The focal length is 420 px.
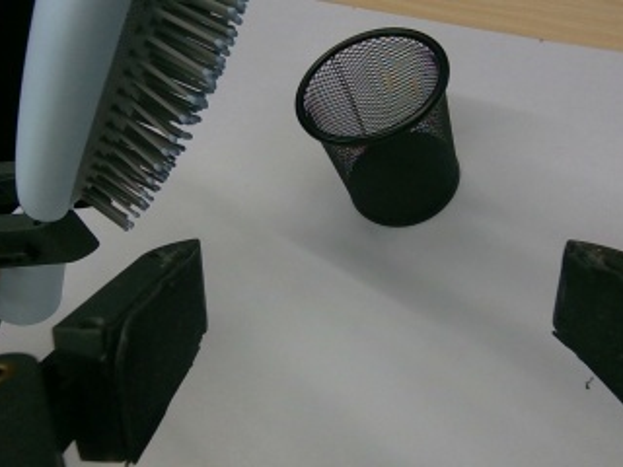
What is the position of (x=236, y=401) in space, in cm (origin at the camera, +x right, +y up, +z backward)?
(-4.9, -11.2, -28.4)

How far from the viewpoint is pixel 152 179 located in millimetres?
149

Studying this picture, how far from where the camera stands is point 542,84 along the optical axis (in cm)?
30.8

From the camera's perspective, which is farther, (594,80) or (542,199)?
(594,80)

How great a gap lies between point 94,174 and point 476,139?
10.16 inches

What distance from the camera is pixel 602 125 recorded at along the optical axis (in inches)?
10.75

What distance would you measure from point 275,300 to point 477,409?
0.151 m

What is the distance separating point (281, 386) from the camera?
0.906 feet

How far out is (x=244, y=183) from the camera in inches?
14.84

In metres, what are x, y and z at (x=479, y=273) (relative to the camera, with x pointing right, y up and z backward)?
(0.106, -0.025, -0.260)

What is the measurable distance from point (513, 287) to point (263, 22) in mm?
409

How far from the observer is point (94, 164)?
14.8 cm

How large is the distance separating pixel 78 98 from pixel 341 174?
17.2cm

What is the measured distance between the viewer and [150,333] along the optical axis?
0.230ft

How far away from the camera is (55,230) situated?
6.76 inches

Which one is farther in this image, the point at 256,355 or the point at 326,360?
the point at 256,355

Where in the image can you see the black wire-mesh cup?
(380, 123)

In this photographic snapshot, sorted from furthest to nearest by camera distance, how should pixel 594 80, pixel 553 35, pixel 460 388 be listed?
1. pixel 553 35
2. pixel 594 80
3. pixel 460 388
